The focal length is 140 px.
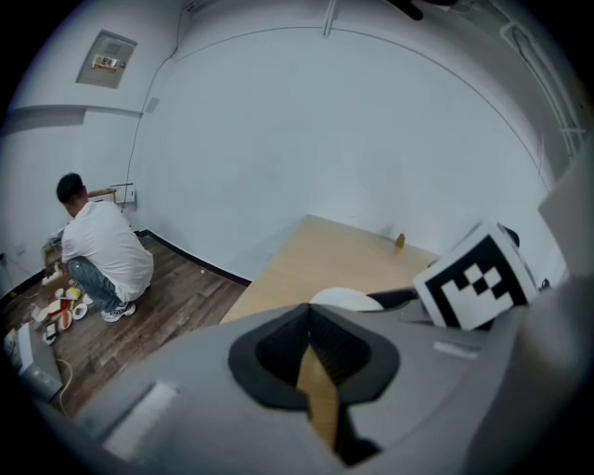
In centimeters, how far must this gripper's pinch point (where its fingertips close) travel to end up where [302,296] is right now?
15.1

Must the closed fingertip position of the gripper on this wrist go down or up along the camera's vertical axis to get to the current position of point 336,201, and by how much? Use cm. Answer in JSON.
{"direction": "up", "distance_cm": 24.0}

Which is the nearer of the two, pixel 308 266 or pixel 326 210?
pixel 308 266

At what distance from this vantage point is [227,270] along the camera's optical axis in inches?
41.01

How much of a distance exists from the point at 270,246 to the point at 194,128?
1.04m

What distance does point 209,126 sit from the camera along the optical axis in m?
0.70

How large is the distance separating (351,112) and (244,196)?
2.536 ft

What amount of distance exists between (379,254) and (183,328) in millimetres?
1204

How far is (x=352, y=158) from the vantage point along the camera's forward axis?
2.128 ft

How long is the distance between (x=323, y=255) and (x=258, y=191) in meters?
0.60

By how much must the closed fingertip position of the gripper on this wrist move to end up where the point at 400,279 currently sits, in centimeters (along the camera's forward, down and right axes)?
(27.2, 8.7, 31.1)

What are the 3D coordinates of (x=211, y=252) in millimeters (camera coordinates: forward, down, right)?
(1015, 136, -724)

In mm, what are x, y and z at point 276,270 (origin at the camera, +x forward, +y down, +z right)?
(289, 73, -52)

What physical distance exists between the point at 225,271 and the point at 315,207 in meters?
0.88

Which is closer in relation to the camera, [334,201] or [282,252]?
[282,252]

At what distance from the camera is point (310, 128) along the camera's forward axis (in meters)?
0.63

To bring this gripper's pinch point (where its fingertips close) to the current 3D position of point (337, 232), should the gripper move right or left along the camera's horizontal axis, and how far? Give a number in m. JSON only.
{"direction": "right", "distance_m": 0.157}

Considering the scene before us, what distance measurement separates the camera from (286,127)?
0.65m

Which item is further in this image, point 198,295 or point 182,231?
point 182,231

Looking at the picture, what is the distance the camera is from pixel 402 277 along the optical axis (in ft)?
1.30

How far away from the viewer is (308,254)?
15.05 inches

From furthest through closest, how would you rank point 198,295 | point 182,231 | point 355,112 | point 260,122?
point 182,231 > point 198,295 > point 260,122 > point 355,112

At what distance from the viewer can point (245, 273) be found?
1008mm

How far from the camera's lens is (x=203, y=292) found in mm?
911

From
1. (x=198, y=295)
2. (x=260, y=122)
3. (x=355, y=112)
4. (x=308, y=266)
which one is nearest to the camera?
(x=308, y=266)

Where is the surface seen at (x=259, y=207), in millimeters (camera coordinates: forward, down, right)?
(822, -175, -251)

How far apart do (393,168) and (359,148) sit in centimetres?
21.2
